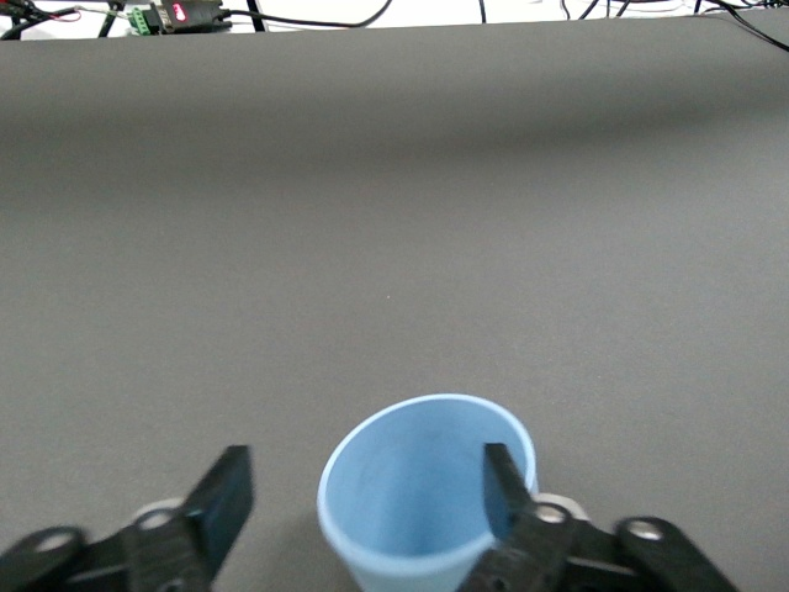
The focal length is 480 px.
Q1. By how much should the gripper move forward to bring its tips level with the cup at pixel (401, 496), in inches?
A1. 1.6in

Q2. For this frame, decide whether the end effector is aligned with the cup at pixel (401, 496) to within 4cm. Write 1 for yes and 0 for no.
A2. 1

